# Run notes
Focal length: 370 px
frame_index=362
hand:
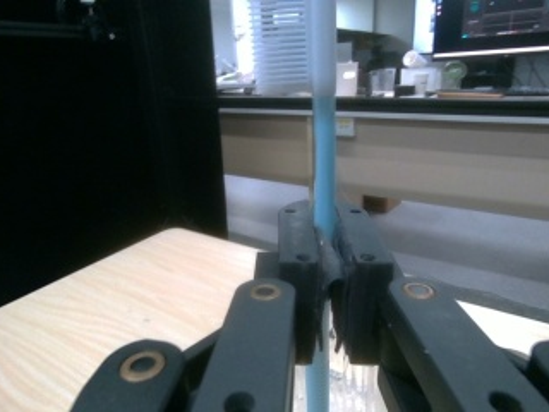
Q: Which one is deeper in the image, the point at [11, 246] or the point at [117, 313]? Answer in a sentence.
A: Of the two, the point at [117, 313] and the point at [11, 246], the farther is the point at [11, 246].
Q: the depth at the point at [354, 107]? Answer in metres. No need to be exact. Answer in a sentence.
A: The camera is separated from the point at [354, 107] by 1.0 metres.
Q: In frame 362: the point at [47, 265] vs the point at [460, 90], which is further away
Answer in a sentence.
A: From the camera's viewpoint, the farther of the point at [47, 265] and the point at [460, 90] is the point at [460, 90].
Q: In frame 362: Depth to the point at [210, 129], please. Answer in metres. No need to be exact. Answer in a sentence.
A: By my estimate, the point at [210, 129] is 1.4 metres from the camera.
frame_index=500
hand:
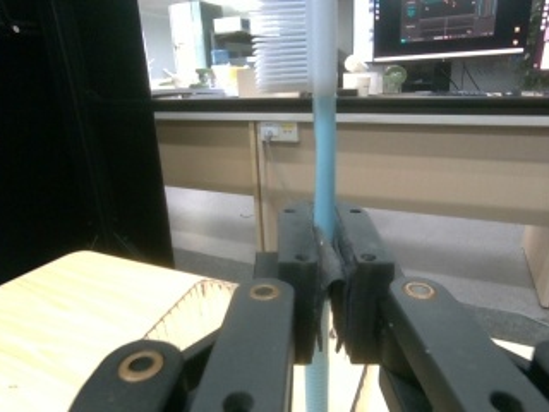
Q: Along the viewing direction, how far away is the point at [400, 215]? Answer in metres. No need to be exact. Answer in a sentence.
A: The distance between the lens and the point at [400, 215] is 2.2 metres.
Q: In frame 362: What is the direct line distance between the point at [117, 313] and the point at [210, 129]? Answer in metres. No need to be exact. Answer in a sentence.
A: The estimated distance from the point at [210, 129] to the point at [117, 313] is 1.0 metres.
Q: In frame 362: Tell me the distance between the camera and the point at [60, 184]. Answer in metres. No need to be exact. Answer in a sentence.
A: The point at [60, 184] has a depth from the camera of 1.2 metres.
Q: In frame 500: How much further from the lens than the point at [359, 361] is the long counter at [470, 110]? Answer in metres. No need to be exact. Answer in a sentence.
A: The front-to-back separation from the point at [359, 361] back to the long counter at [470, 110] is 0.7 metres.
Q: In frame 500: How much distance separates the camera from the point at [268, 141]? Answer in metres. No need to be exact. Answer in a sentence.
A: The camera sees the point at [268, 141] at a depth of 1.5 metres.
